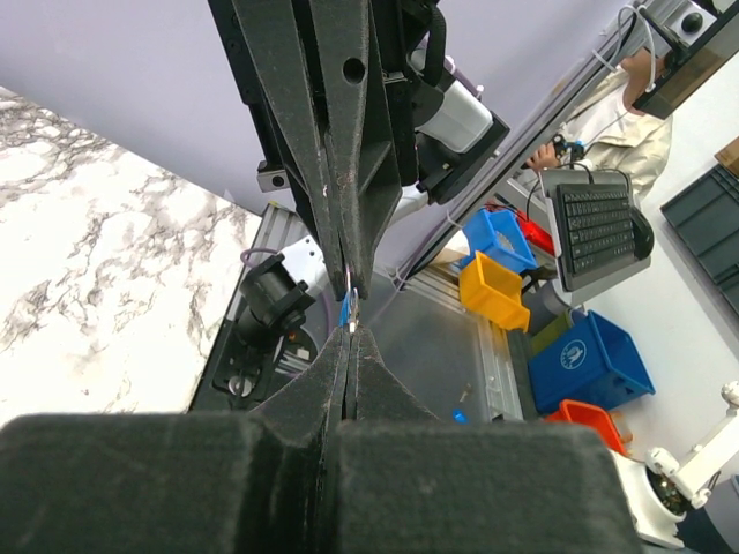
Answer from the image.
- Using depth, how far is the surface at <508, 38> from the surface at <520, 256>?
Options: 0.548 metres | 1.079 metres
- 0.548 metres
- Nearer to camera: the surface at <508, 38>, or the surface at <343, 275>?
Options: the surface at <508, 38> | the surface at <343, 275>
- the surface at <343, 275>
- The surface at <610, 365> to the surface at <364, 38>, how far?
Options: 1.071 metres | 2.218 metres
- 2.218 metres
